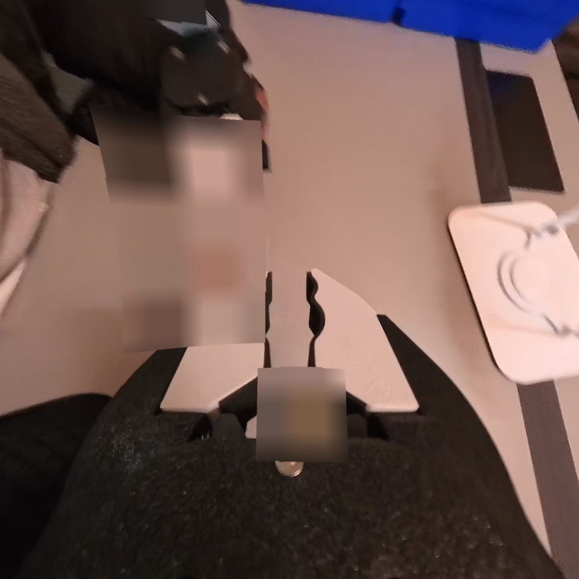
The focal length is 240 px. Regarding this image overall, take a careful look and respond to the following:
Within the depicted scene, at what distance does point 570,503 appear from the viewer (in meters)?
0.246

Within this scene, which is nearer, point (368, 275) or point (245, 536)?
point (245, 536)

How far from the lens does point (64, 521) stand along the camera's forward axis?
4.5cm

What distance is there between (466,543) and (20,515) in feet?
1.058

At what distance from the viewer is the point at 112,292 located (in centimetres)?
26.9

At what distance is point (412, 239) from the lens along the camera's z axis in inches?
12.50

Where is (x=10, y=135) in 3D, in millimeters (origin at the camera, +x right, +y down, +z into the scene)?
(-271, -150, 235)

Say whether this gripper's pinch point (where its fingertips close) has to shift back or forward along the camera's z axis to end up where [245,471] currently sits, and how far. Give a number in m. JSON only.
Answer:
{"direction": "back", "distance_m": 0.096}

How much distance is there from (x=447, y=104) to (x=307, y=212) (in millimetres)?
317

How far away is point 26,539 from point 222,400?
0.283m

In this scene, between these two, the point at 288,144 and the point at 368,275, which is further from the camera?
the point at 288,144

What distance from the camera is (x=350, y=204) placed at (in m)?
0.326

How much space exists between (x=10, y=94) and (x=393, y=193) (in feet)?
1.361

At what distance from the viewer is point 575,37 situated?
1.694 meters

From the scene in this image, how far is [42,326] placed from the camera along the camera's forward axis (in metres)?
0.254

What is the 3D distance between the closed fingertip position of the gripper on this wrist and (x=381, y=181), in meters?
0.274

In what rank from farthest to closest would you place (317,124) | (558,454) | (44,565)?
(317,124), (558,454), (44,565)

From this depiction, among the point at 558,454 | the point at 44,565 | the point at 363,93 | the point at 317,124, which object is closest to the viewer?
the point at 44,565

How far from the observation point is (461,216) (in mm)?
329

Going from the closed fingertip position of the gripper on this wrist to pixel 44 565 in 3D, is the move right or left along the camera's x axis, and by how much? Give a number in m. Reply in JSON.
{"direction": "left", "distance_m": 0.040}

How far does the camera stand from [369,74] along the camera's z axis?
399mm

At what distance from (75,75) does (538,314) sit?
69.5cm

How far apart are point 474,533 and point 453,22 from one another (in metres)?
0.683

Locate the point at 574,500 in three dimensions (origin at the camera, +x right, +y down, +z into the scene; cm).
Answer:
(29.0, 21.5, 24.7)

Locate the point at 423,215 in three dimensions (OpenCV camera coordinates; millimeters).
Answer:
(182, -100, 330)

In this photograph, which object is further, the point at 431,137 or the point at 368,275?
the point at 431,137

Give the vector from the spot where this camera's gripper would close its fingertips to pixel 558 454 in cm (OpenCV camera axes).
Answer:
(28.7, 18.4, 11.4)
